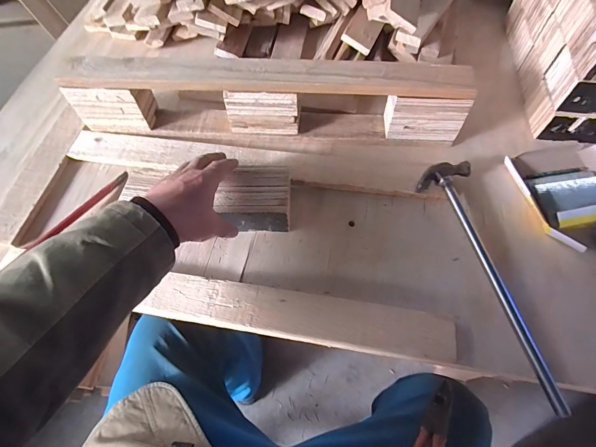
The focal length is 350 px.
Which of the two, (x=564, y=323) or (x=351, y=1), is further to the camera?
(x=351, y=1)

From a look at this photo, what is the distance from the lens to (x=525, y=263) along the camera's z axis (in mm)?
514

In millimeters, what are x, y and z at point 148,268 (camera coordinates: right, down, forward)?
(-158, 48, 366)

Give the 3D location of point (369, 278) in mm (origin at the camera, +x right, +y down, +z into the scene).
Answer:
(105, 81, 510)

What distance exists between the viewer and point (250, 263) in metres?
0.521

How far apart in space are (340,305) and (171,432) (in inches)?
11.07

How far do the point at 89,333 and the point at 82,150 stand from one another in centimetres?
43.9

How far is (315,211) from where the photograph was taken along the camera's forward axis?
0.568m

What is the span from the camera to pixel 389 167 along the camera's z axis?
596mm

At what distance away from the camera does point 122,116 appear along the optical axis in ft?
2.053

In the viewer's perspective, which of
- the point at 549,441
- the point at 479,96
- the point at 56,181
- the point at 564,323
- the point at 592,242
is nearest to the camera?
the point at 564,323

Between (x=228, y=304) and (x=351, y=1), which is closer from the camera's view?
(x=228, y=304)

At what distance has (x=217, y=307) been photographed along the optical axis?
477 mm

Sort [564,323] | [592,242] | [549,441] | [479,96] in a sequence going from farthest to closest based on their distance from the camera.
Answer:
1. [549,441]
2. [479,96]
3. [592,242]
4. [564,323]

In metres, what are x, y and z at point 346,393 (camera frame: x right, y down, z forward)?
(0.142, 0.497, 1.011)

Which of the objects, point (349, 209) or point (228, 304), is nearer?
point (228, 304)

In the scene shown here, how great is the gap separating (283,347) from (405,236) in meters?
0.659

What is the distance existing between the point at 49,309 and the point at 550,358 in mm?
578

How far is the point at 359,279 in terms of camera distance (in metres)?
0.510

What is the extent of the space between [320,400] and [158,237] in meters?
0.837

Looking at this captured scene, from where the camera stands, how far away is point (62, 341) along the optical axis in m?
0.297

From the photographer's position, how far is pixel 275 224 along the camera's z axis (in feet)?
1.718

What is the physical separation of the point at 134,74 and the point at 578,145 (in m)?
0.752
